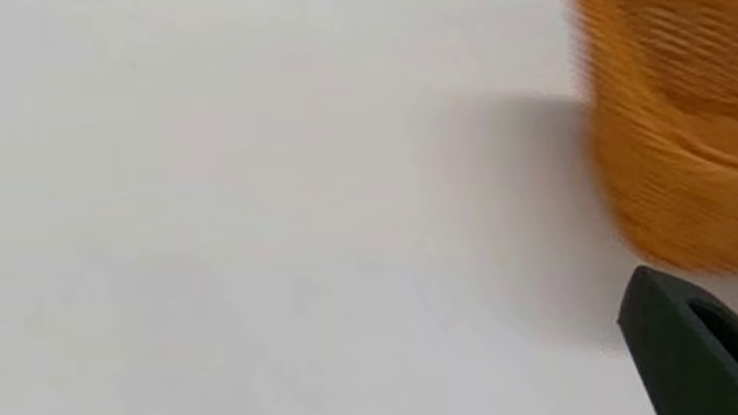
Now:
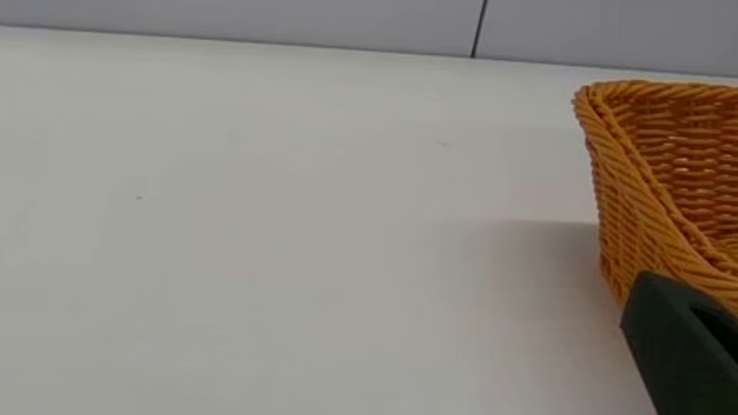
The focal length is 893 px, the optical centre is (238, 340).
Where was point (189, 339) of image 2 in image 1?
[184, 211]
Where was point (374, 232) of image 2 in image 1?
[364, 106]
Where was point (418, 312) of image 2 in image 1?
[403, 186]
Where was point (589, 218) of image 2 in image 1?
[573, 93]
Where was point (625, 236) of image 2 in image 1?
[608, 117]
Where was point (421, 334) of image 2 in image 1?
[404, 208]
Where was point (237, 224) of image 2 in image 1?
[231, 97]
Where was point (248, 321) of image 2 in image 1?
[240, 194]
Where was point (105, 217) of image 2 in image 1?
[102, 89]
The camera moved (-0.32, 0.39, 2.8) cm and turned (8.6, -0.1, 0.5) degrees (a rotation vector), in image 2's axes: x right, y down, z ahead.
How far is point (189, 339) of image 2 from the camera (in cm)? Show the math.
Same point in image 1: (184, 211)
Lens distortion: small
Without the rotation = (184, 211) rotated by (-8.6, 0.1, -0.5) degrees = (186, 346)
Parallax in y = 346 - 339 = 7 px, too small to triangulate
Estimated depth ≈ 42.8 cm
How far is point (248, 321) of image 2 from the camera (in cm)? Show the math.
Same point in image 1: (240, 194)
Lens distortion: small
Without the rotation = (240, 194) rotated by (-8.6, 0.1, -0.5) degrees = (241, 329)
Parallax in y = 329 - 321 = 8 px, too small to triangulate
Estimated depth ≈ 44.1 cm
